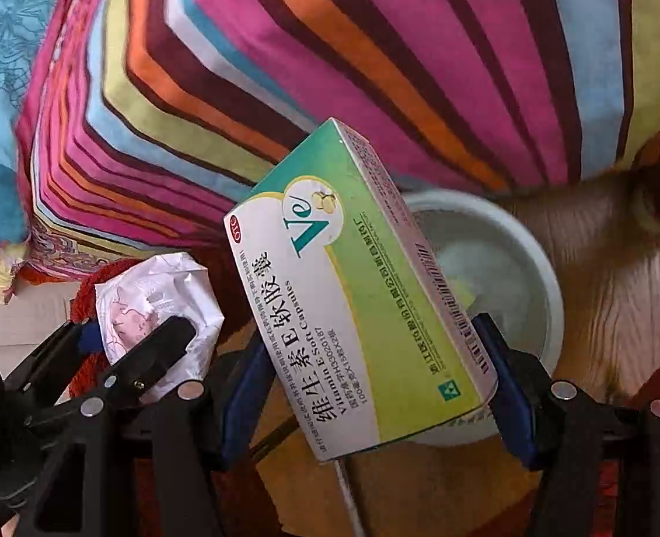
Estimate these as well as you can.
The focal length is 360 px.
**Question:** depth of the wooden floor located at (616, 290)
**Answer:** 381 mm.

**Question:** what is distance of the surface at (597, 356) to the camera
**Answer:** 398 mm.

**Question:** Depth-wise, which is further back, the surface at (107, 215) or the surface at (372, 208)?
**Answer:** The surface at (107, 215).

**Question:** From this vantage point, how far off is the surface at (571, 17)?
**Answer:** 88 mm.

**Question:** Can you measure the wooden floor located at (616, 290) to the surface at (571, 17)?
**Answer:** 443 mm.

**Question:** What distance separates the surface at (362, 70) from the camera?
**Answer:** 137 mm.

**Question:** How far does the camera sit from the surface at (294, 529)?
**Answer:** 772 mm.

